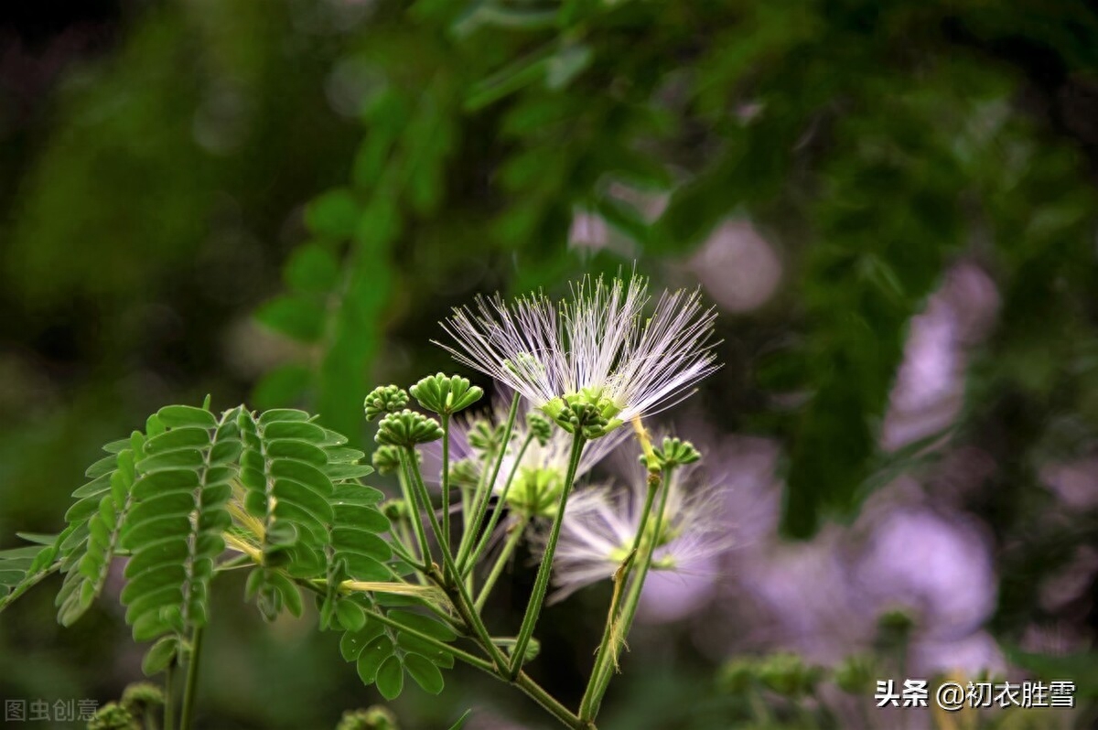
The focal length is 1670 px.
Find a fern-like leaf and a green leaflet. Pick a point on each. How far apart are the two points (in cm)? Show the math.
Fern-like leaf: pixel (98, 528), depth: about 29.7 cm
Green leaflet: pixel (179, 520), depth: about 28.8 cm
Gap in the image plane: about 1.7 cm
Depth gap = 29.7 - 28.8 = 0.9 cm
Total distance = sqrt(gap in the image plane^2 + depth gap^2) = sqrt(1.7^2 + 0.9^2) = 1.9 cm
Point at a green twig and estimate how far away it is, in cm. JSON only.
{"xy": [545, 558], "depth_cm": 29.0}
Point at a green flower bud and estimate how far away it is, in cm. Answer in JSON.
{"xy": [446, 393], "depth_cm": 31.5}
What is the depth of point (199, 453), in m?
0.301
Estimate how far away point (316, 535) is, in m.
0.294
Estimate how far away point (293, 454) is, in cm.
30.5
